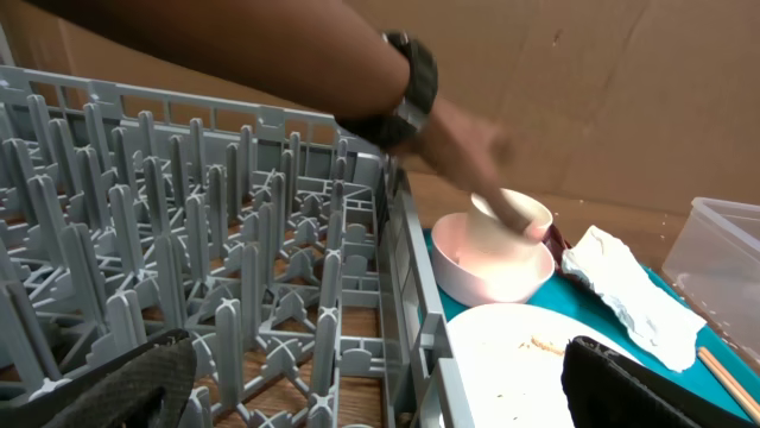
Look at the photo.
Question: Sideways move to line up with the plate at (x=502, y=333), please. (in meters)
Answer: Right by 0.103 meters

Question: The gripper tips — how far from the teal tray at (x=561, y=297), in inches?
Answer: 14.1 inches

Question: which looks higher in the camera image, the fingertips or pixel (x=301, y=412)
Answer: The fingertips

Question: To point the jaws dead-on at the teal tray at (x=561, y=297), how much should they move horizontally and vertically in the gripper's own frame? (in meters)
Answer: Right by 0.186 meters, then down by 0.178 meters

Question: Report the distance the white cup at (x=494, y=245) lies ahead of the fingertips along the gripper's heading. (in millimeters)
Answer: 224 millimeters

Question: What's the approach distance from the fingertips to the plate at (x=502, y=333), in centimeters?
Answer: 17.7 centimeters

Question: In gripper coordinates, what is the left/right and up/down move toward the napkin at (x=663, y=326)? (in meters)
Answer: Right by 0.261 meters, then down by 0.175 meters

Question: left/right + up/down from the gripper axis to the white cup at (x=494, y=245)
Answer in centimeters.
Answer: Right by 10.1 centimeters, then down by 10.2 centimeters

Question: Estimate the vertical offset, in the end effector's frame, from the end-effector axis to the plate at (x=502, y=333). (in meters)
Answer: Down by 0.160 meters

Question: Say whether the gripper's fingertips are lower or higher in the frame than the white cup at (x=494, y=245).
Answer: Lower

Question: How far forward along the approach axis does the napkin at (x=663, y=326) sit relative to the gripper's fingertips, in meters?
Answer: 0.201 meters

